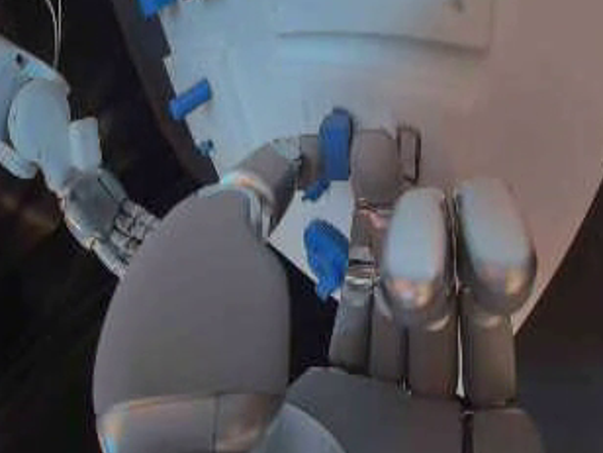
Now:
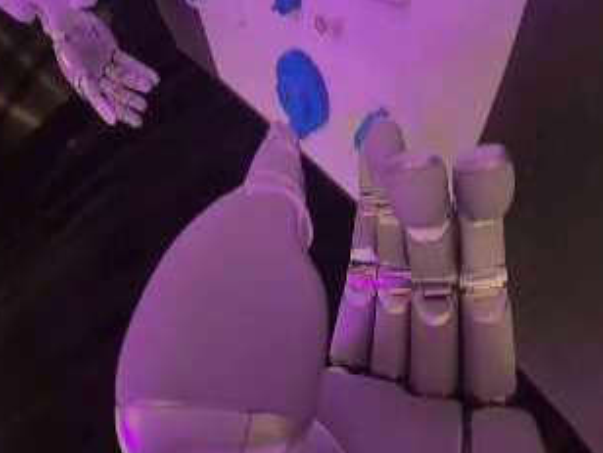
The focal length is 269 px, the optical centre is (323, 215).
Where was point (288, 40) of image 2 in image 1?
[315, 213]
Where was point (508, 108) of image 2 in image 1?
[548, 308]
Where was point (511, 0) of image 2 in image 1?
[562, 235]
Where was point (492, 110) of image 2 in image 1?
[533, 309]
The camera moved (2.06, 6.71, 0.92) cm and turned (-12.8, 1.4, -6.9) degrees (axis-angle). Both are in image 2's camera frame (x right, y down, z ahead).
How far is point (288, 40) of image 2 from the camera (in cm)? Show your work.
Match in image 1: (315, 213)
Lens distortion: too large to triangulate
Depth ≈ 20.7 cm
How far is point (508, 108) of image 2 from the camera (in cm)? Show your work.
Match in image 1: (548, 308)
Lens distortion: too large to triangulate
Depth ≈ 10.5 cm
